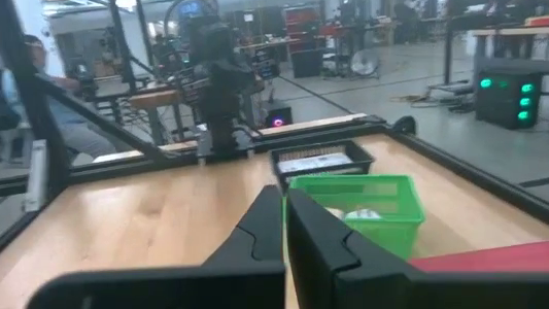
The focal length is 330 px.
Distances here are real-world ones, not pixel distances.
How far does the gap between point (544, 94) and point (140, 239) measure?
3987 millimetres

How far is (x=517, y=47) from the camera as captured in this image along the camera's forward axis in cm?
340.6

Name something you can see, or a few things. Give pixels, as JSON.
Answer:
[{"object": "white printed packet", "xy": [310, 160]}]

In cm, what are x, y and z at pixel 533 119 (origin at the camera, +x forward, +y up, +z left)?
(305.6, 31.1, -231.9)

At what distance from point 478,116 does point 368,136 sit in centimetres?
330.6

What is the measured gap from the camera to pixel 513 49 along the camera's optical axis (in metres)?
3.427

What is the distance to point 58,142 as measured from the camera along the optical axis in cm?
67.5

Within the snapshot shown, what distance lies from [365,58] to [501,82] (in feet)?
7.088

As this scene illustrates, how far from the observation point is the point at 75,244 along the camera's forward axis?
0.477 metres

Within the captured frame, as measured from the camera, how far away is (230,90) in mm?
548

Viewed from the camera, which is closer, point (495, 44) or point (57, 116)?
point (57, 116)

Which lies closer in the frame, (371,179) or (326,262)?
(326,262)

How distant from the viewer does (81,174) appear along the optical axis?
708 millimetres

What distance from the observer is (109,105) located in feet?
6.416

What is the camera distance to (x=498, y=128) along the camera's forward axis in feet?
10.319

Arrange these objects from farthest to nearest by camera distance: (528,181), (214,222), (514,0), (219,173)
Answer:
(514,0), (528,181), (219,173), (214,222)

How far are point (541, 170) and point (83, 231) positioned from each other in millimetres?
2735

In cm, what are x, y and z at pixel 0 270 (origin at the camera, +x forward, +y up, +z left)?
(43.3, -15.6, 36.8)
